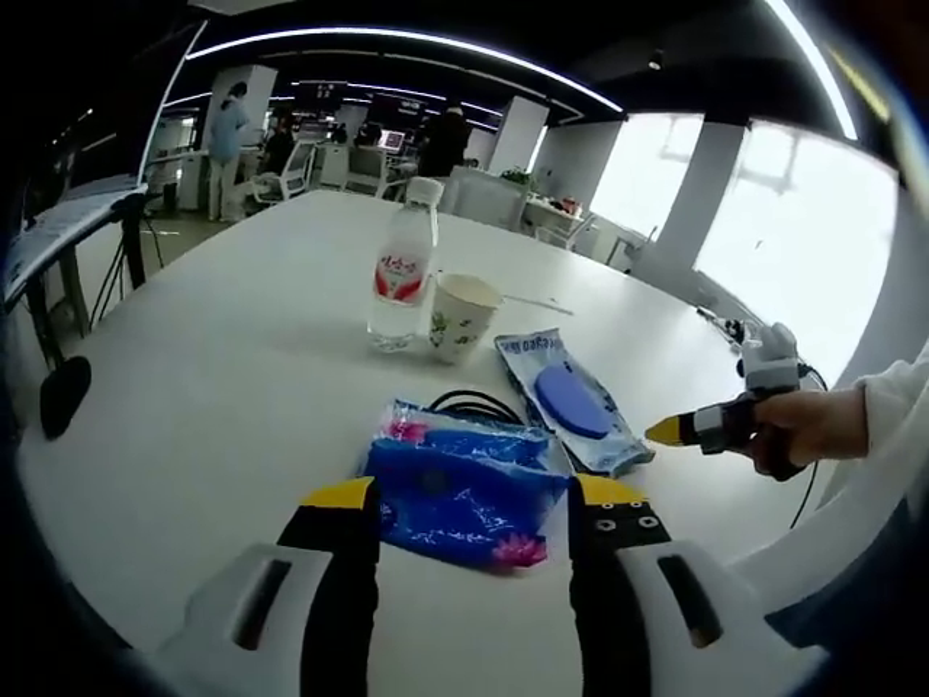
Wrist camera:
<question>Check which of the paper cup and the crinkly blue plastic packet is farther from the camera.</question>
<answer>the paper cup</answer>
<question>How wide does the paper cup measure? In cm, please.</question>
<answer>roughly 5.9 centimeters</answer>
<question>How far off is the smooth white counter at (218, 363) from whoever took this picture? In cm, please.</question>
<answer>roughly 21.8 centimeters</answer>
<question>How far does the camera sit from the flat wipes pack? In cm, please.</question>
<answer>roughly 32.6 centimeters</answer>
